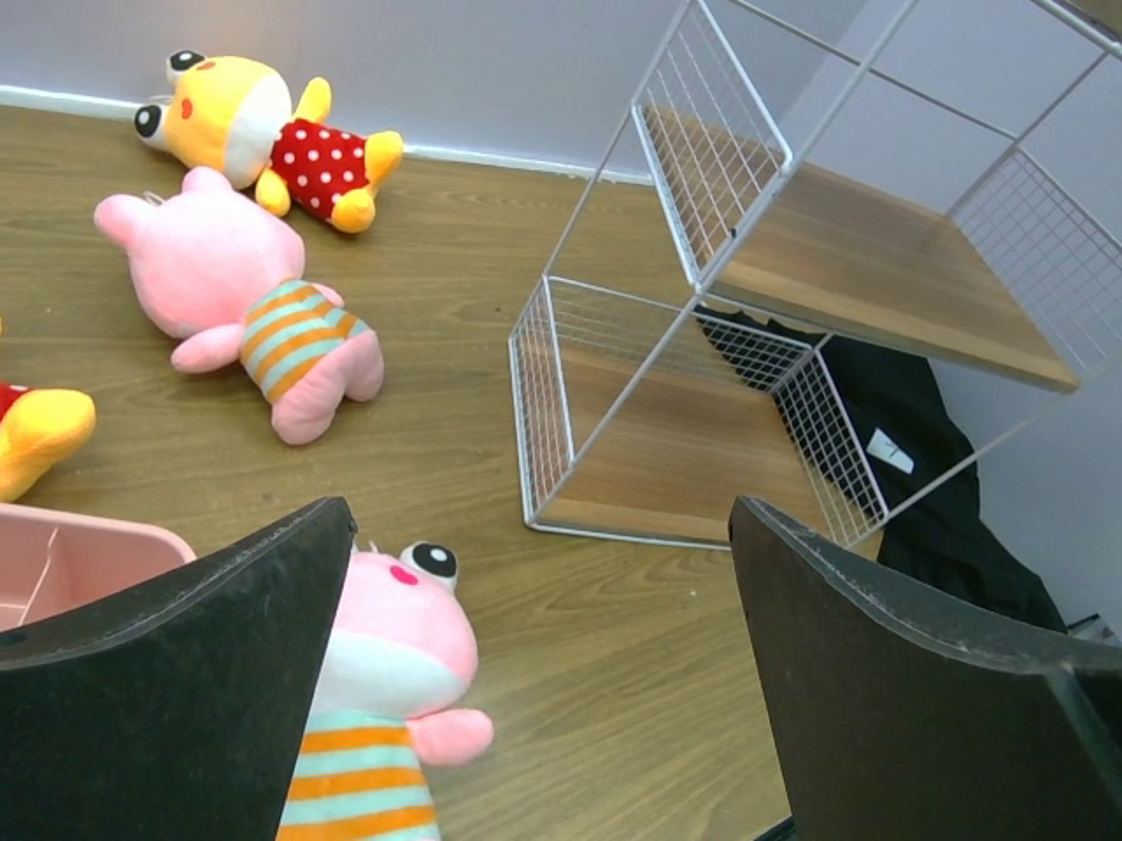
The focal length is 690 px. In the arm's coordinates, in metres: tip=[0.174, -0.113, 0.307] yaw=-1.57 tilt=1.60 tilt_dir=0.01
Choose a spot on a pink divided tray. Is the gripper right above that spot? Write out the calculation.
Pink divided tray: pixel (63, 561)
Spot straight below the gripper: (346, 780)
Error right in the picture ≈ -0.148 m
Error up in the picture ≈ 0.083 m
Picture right, in the arm's axes = (cos(yaw), sin(yaw)) = (cos(-1.57), sin(-1.57)) = (0.001, -1.000)
Picture up, in the arm's axes = (-sin(yaw), cos(yaw)) = (1.000, 0.001)
Move = error right · picture right + error up · picture up = -0.148 · (0.001, -1.000) + 0.083 · (1.000, 0.001) = (0.083, 0.148) m
Goal = tip + move = (0.174, -0.113) + (0.083, 0.148) = (0.257, 0.035) m
Distance to move = √(0.083² + 0.148²) = 0.170 m
Lined up (within 0.02 m)? 0.170 ≥ 0.02, so no
